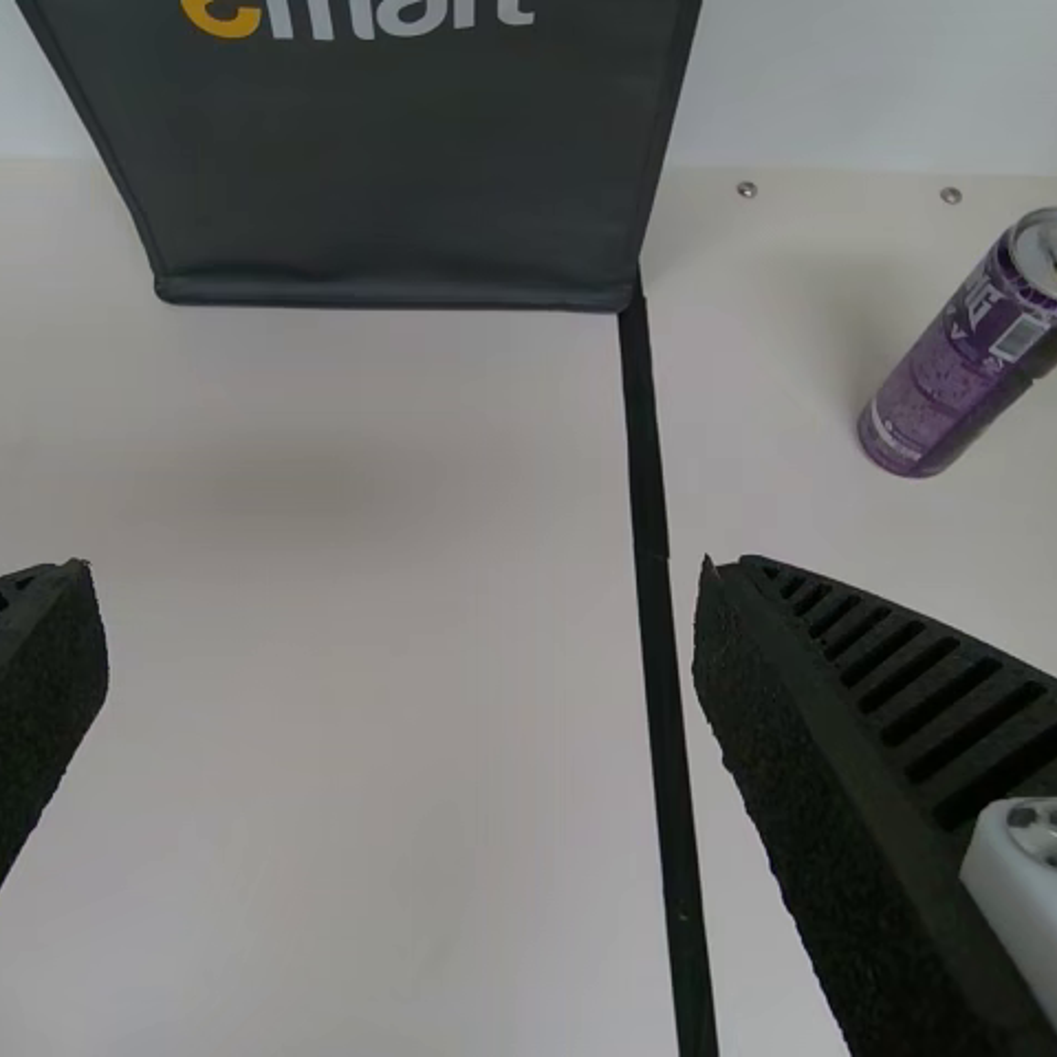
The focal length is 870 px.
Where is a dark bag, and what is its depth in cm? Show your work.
Location: (307, 153)
Edge pixels: (102, 155), (661, 155)
Span in pixels = 661 - 102 = 559 px
Real span: about 29.1 cm
Depth = focal length * real span / span in pixels = 870 * 29.1 / 559 = 45.3 cm
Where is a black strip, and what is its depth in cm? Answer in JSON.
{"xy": [668, 736], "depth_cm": 43.0}
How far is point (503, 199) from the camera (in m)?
0.473
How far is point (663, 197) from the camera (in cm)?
58.6
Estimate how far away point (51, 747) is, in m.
0.098
